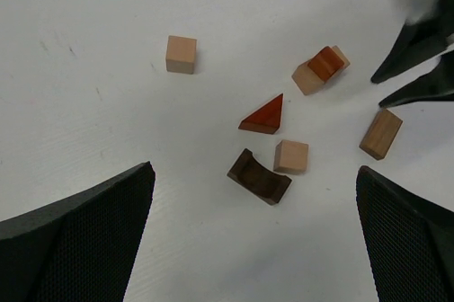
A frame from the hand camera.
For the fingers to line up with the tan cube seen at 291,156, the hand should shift 31 millimetres right.
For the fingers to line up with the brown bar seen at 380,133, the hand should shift 141 millimetres right.
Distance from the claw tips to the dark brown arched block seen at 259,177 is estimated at 235 millimetres.
